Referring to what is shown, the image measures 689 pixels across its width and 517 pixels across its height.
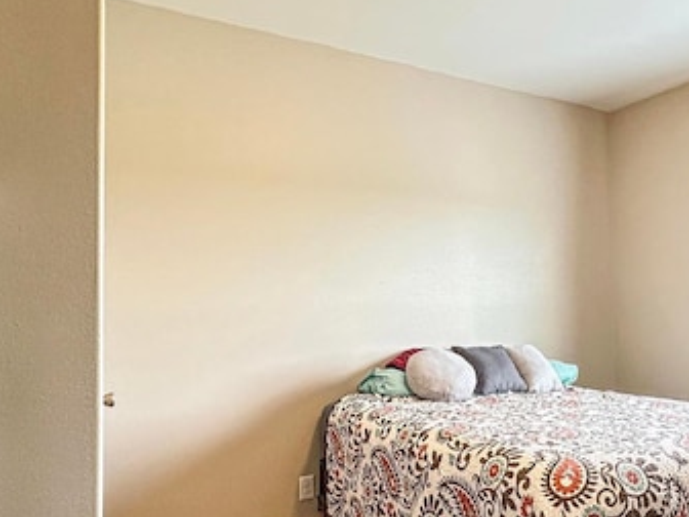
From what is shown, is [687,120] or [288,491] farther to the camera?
[687,120]

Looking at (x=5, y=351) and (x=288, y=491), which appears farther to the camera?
(x=288, y=491)

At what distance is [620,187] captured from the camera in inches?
159

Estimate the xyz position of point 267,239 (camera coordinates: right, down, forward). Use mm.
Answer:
(-362, -83, 3136)

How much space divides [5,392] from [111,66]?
6.34 feet

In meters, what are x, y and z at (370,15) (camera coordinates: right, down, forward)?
(0.16, -1.15, 3.02)

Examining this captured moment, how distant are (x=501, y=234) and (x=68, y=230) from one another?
272cm

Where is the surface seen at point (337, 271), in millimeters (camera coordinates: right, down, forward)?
(-15, 84, 3246)

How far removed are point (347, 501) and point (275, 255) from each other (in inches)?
50.4

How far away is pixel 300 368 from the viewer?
311 cm

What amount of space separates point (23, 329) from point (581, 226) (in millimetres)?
3480

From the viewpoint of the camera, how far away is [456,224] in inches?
140

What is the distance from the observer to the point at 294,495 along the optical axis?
301 cm

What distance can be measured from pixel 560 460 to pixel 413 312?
1861 mm

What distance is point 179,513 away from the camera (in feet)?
9.24

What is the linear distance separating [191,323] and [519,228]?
209cm

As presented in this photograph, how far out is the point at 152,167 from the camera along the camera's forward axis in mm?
2977

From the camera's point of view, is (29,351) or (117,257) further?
(117,257)

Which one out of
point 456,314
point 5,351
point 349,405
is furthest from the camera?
point 456,314

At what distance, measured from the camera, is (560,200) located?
155 inches

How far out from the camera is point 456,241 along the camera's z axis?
3.54m

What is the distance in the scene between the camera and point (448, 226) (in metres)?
3.53

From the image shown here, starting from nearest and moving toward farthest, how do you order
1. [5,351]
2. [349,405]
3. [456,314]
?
[5,351] < [349,405] < [456,314]
